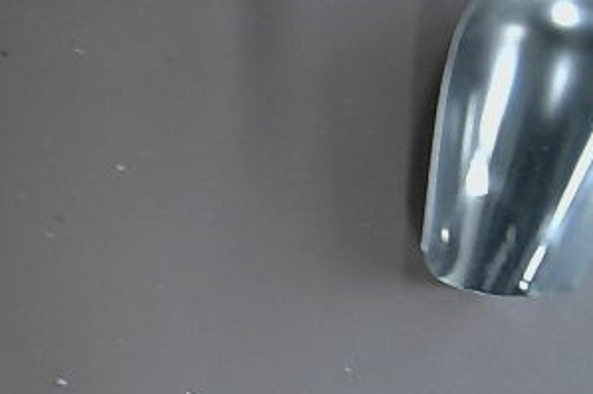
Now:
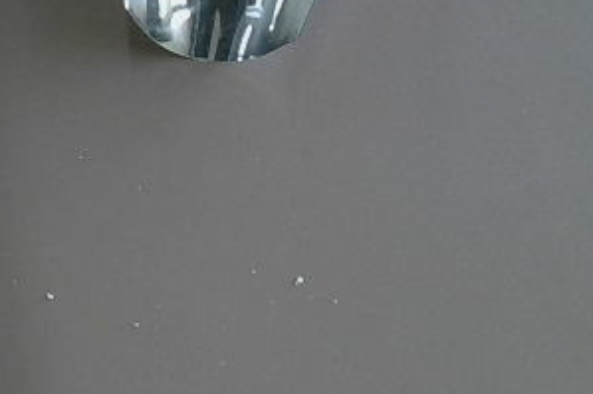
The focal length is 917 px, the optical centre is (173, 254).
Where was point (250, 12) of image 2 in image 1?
[532, 258]
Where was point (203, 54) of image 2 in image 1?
[477, 287]
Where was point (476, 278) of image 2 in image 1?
out of view
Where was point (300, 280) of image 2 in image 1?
out of view
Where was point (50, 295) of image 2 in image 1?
out of view
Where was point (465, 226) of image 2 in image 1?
out of view
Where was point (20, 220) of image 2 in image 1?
out of view
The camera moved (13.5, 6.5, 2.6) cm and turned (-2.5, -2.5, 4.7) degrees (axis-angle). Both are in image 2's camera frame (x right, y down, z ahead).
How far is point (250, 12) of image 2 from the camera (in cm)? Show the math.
Match in image 1: (532, 258)
Lens distortion: small
Corrected for the turn = (532, 258) rotated by (2.5, 2.5, -4.7) degrees = (577, 186)
Parallax in x = 577 − 250 = 327 px
Pixels from centre = 577 − 173 = 404 px
Depth = (focal length × move right − pixels from centre × move ahead) / parallax = (917 × 13.5 − 404 × 2.6) / 327 = (12379.5 − 1050.4) / 327 = 11329.1 / 327 = 34.6 cm
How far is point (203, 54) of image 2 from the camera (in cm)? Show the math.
Match in image 1: (477, 287)
Lens distortion: small
Corrected for the turn = (477, 287) rotated by (2.5, 2.5, -4.7) degrees = (522, 220)
Parallax in x = 522 − 203 = 319 px
Pixels from centre = 522 − 173 = 349 px
Depth = (focal length × move right − pixels from centre × move ahead) / parallax = (917 × 13.5 − 349 × 2.6) / 319 = (12379.5 − 907.4) / 319 = 11472.1 / 319 = 36.0 cm
